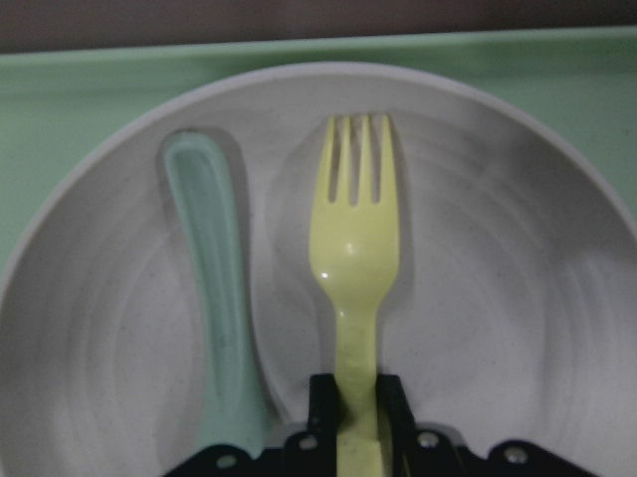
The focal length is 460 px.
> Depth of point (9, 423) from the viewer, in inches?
5.2in
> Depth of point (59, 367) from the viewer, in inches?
5.6in
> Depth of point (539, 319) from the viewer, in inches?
6.0in
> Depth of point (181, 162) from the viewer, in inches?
4.9in
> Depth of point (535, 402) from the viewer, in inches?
6.2in
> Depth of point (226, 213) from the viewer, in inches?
5.4in
